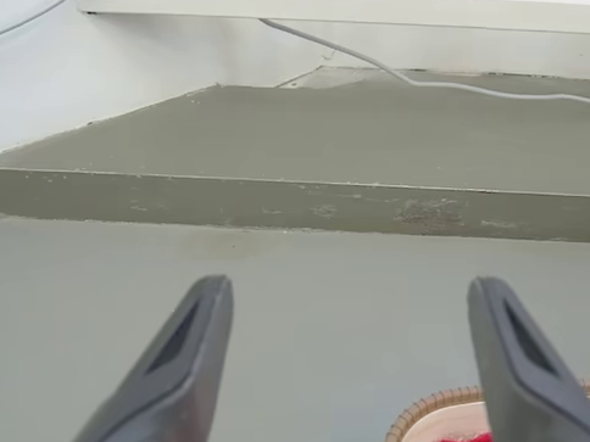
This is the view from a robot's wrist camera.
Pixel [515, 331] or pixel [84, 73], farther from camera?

pixel [84, 73]

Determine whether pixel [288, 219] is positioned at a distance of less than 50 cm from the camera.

no

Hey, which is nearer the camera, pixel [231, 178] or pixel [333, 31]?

pixel [231, 178]

